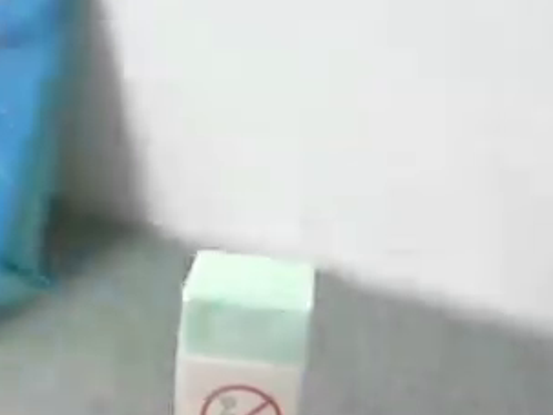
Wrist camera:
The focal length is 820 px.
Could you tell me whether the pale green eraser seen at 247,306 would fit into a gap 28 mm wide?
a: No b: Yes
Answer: b: Yes
